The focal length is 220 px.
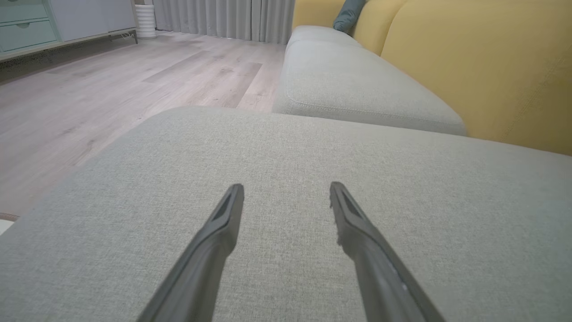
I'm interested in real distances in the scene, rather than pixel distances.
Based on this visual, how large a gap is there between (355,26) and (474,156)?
7.260 ft

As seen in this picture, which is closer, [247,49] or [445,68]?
[445,68]

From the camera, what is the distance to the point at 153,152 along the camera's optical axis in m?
0.28

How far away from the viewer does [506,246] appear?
0.20 metres

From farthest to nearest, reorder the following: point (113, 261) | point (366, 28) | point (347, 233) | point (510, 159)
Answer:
point (366, 28) → point (510, 159) → point (113, 261) → point (347, 233)

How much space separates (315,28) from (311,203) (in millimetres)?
2323

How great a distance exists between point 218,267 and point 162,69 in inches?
83.28

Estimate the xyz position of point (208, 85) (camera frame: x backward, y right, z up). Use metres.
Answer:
(-1.548, -0.546, 0.605)

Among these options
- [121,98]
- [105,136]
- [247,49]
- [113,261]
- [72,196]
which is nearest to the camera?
[113,261]

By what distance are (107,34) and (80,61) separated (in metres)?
0.48

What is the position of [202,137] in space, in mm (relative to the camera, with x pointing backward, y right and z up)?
(-319, -122, 48)

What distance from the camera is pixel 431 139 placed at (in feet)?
1.26

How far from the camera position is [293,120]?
1.307 ft

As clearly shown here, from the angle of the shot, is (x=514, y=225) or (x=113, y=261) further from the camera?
(x=514, y=225)

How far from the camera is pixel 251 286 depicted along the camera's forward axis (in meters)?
0.16

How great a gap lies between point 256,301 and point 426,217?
0.19 m

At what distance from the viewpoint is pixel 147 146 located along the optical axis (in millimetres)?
297

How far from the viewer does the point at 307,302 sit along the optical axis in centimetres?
15.8

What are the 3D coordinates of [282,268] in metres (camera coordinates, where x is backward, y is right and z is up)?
(-0.175, -0.002, -0.078)

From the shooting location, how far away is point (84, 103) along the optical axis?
1158 mm

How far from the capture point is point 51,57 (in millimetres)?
1758

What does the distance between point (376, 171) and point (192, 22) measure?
3.94m
